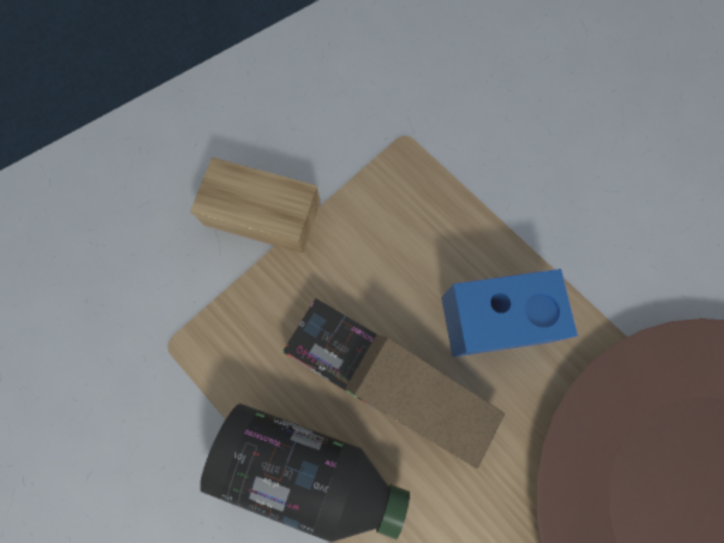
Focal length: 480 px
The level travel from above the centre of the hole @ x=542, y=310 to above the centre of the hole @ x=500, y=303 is 3 cm.
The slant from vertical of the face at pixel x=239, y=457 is 83 degrees.
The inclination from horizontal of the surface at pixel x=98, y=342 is 0 degrees.
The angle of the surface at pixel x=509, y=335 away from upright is 90 degrees.
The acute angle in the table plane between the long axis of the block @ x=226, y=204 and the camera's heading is 74 degrees.
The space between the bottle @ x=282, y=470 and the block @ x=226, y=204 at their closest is 12 cm.
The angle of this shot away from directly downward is 14 degrees.
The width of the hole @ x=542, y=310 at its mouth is 2 cm.
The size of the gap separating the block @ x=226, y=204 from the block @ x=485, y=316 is 11 cm.
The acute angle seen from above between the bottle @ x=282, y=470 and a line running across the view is 19 degrees.
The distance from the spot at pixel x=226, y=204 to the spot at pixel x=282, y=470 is 19 cm.
